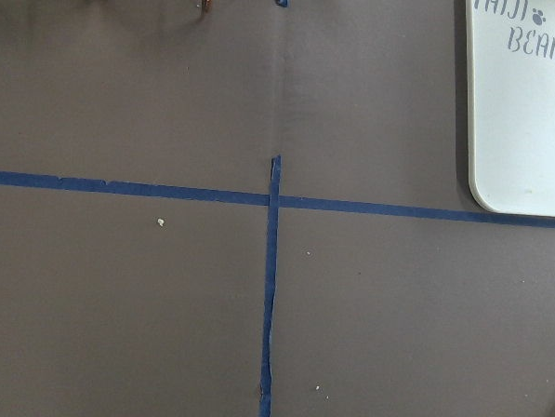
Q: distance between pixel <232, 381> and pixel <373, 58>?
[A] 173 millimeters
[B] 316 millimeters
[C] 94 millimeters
B

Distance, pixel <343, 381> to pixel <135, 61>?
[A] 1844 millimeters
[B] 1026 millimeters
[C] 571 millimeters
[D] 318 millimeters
D

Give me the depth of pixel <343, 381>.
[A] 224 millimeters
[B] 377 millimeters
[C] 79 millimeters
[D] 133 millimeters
B

